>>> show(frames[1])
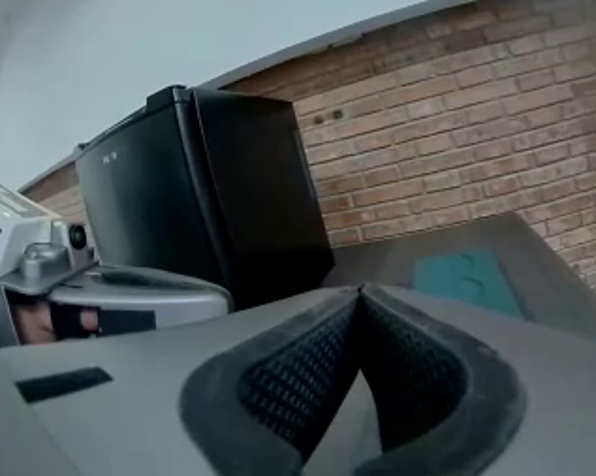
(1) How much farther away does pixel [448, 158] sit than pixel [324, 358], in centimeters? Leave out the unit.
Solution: 66.8
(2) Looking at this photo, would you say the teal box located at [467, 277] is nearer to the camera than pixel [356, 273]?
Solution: yes
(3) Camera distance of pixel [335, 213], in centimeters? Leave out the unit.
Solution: 98.8
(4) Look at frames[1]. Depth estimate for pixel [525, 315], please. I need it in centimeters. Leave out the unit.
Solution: 37.8
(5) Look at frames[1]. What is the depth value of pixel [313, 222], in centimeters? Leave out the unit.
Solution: 72.7
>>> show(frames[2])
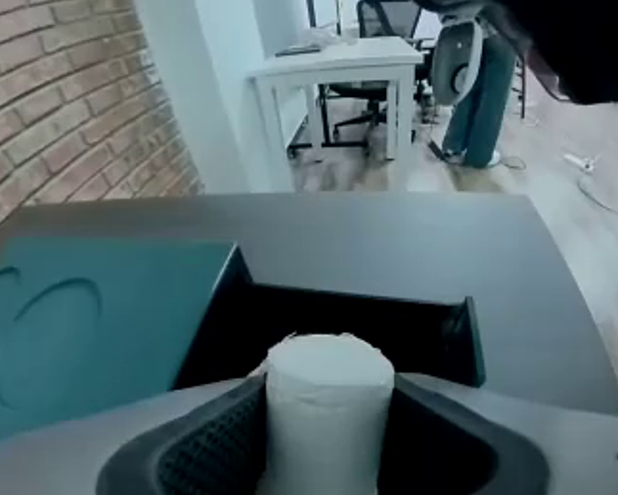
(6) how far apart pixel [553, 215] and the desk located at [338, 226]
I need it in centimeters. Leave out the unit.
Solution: 165.9
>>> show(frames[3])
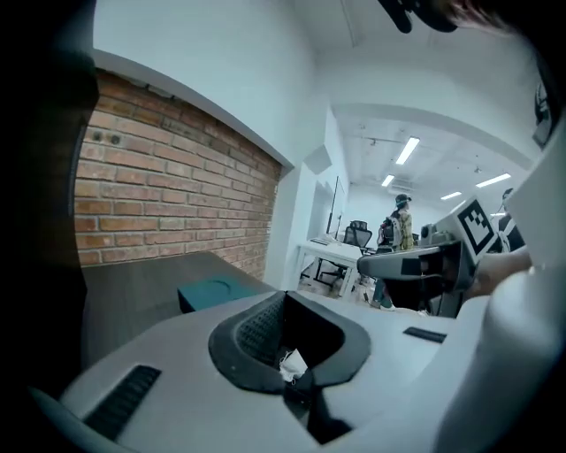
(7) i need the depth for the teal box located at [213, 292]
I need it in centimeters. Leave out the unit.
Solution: 27.9
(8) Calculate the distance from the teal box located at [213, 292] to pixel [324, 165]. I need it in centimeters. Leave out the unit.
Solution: 134.4
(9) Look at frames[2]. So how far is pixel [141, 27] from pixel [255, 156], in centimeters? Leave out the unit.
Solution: 57.4
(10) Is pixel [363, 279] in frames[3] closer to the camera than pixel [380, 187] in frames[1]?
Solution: no
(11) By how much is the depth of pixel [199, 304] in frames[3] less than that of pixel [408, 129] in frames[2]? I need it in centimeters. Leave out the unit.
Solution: 76.0
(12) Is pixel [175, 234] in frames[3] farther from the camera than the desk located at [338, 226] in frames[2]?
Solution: yes
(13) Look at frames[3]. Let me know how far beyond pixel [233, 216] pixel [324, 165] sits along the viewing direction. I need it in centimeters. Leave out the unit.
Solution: 44.9
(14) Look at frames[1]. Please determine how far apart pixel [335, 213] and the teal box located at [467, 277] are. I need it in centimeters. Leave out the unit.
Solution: 59.6
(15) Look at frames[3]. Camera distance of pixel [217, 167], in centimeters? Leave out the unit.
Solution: 62.2
